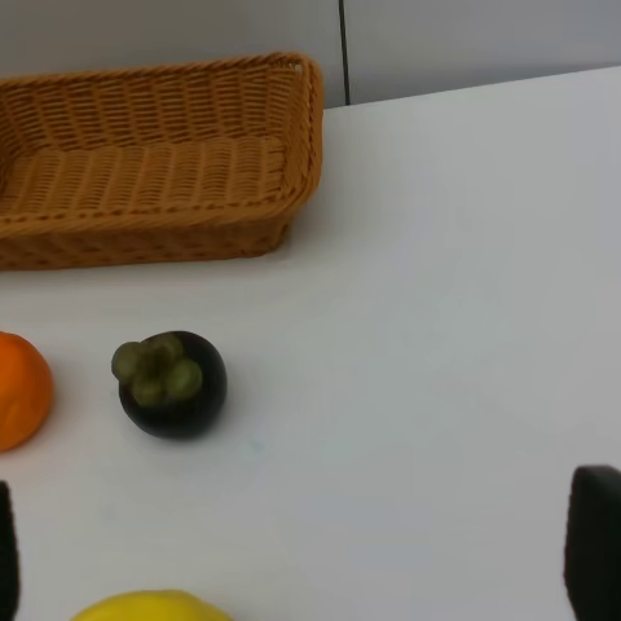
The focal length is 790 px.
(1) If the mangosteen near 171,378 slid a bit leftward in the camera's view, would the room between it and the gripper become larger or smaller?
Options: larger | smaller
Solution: larger
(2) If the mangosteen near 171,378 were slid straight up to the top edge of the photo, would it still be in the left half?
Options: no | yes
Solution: yes
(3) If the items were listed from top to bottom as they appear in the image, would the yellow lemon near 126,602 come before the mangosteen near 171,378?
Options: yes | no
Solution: no
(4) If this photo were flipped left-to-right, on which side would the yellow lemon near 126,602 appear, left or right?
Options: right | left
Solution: right
